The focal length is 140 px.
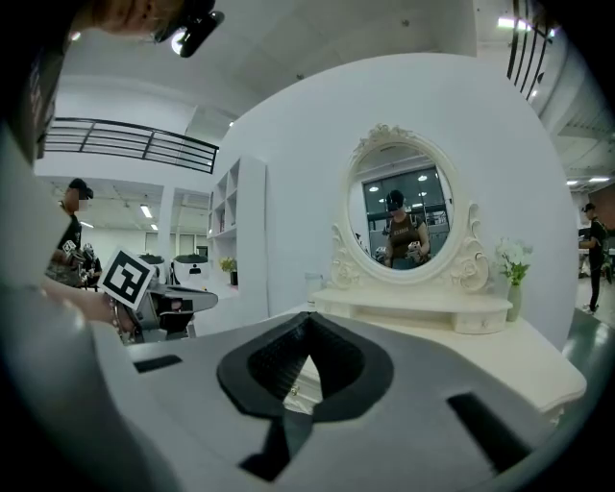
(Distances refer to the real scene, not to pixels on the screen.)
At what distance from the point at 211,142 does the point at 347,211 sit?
4.611 m

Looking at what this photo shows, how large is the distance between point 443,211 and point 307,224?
693 millimetres

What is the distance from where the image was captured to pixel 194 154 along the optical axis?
8.470 feet

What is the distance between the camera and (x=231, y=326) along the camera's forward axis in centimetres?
86.5

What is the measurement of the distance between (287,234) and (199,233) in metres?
4.704

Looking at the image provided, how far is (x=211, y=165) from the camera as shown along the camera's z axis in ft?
9.494

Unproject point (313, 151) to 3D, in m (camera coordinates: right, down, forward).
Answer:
(0.025, -0.596, 0.867)

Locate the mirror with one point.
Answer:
[405,216]

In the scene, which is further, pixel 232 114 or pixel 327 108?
pixel 232 114

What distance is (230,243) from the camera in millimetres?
1550

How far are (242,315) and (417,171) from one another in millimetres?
1354

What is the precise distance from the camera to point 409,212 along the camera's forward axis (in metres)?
0.530

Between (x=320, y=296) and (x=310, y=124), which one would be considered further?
(x=310, y=124)

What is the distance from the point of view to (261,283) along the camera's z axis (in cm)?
110.8

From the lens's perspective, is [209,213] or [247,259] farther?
[209,213]

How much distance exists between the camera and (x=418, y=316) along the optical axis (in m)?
0.434

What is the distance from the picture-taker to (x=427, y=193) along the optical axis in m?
0.482

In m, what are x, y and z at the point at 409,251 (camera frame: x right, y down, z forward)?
(0.408, 0.040, 0.524)
